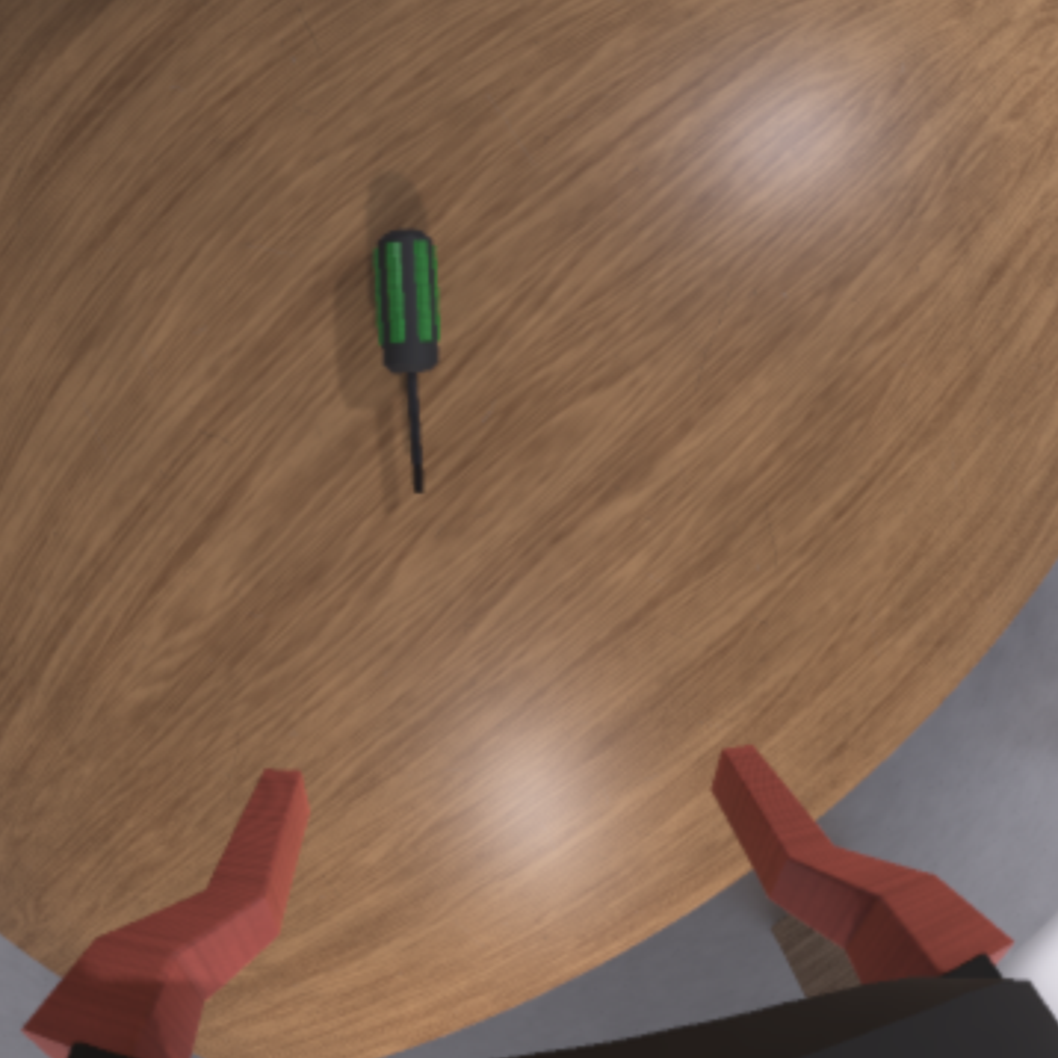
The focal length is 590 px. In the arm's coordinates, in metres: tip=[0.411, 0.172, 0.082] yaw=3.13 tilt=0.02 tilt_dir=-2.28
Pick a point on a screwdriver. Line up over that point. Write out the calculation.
Screwdriver: at (409, 320)
Spot straight below the gripper: (470, 543)
Error right in the image ~ -0.019 m
Error up in the image ~ 0.080 m
Image right, in the arm's axes = (cos(yaw), sin(yaw)) = (cos(3.13), sin(3.13)) = (-1.000, 0.012)
Image up, in the arm's axes = (-sin(yaw), cos(yaw)) = (-0.012, -1.000)
Move = error right * image right + error up * image up = -0.019 * (-1.000, 0.012) + 0.080 * (-0.012, -1.000) = (0.018, -0.080) m
New position = tip + move = (0.411, 0.172) + (0.018, -0.080) = (0.429, 0.092) m
Distance to move = sqrt(0.018**2 + (-0.080)**2) = 0.082 m
Already lined up (within 0.02 m)? 0.082 >= 0.02, so no
